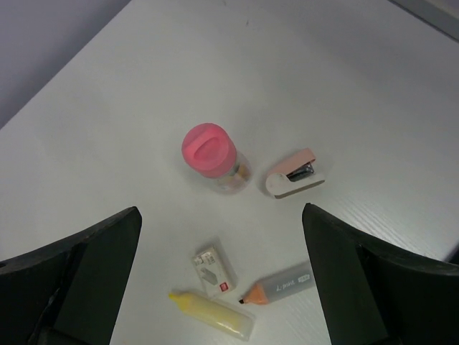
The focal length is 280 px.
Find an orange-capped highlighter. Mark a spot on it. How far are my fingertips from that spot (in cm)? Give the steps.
Where the fingertips would meet: at (221, 211), depth ≈ 14.9 cm
Orange-capped highlighter: at (295, 279), depth ≈ 30.1 cm
Ahead = object depth - fingertip depth = 30.1 - 14.9 = 15.2 cm
Right of the fingertips ≈ 7.4 cm
Down from the fingertips ≈ 9.3 cm
Straight-line distance = √(ahead² + right² + down²) = √(15.2² + 7.4² + 9.3²) = 19.3 cm
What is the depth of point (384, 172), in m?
0.313
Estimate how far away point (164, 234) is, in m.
0.351
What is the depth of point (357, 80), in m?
0.339
